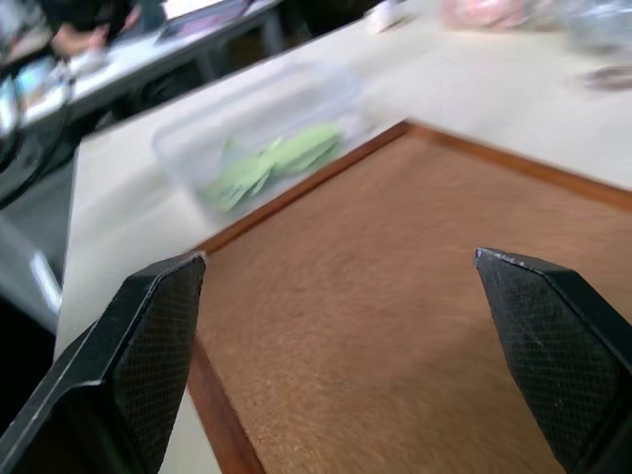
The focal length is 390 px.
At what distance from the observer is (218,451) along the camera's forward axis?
0.195 meters

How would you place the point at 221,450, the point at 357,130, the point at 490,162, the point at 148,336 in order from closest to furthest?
the point at 148,336 → the point at 221,450 → the point at 490,162 → the point at 357,130

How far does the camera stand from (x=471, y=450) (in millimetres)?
163

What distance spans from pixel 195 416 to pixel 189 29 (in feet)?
3.810

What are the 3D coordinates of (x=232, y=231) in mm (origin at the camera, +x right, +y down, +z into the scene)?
(-67, -4, 331)

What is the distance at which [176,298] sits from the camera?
7.8 centimetres

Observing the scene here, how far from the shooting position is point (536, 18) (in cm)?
49.4

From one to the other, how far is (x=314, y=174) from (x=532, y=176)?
0.179 meters

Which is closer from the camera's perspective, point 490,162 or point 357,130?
point 490,162

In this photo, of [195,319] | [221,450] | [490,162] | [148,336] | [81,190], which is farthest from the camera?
[81,190]

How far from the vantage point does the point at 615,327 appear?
6.1 centimetres

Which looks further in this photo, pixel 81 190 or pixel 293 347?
pixel 81 190

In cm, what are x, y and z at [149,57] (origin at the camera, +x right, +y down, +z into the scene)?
(-41.9, -46.4, 100.4)

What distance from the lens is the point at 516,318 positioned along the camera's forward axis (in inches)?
3.23

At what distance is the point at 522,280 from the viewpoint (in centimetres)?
8.0

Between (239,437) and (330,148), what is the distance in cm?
29.4

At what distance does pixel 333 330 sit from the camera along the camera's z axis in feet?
0.758

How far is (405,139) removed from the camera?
1.204 feet

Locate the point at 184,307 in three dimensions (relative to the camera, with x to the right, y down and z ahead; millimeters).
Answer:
(-27, 15, 82)

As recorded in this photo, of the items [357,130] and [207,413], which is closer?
[207,413]

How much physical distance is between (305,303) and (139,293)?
189 mm

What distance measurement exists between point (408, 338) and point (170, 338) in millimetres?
163
